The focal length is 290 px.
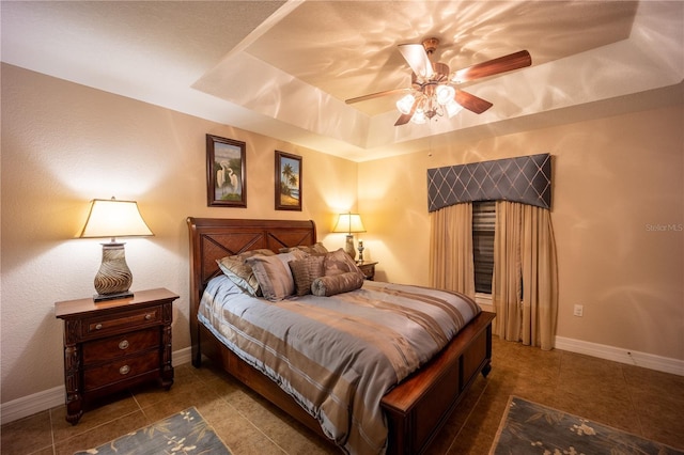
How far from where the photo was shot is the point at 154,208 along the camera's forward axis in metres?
2.72

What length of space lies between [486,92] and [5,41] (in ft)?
12.9

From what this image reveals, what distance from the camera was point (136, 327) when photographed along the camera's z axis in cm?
222

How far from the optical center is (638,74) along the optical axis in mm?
2400

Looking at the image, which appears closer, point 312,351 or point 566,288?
point 312,351

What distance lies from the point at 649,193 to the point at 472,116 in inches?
70.6

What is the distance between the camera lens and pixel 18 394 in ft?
6.76

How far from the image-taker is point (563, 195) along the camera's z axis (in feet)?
10.4

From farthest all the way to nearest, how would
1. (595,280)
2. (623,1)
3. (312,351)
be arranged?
(595,280)
(623,1)
(312,351)

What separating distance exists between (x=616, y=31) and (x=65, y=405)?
201 inches

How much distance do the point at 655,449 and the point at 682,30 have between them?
285cm

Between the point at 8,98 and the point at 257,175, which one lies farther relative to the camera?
the point at 257,175

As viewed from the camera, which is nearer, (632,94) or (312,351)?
(312,351)

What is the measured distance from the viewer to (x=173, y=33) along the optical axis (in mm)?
1831

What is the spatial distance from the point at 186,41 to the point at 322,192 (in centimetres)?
268

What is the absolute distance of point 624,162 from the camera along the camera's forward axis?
2850 mm

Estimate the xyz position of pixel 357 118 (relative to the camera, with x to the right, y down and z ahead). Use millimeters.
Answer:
(210, -1481, 3896)

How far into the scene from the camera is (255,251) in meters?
3.09

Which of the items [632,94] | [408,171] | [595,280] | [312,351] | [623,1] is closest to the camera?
[312,351]

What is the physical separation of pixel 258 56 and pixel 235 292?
213cm

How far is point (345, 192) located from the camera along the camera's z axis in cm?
477

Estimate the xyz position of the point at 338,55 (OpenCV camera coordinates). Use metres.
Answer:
(-0.03, -1.54, 2.57)

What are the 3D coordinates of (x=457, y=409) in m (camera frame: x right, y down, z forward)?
(0.85, 1.34, 2.12)
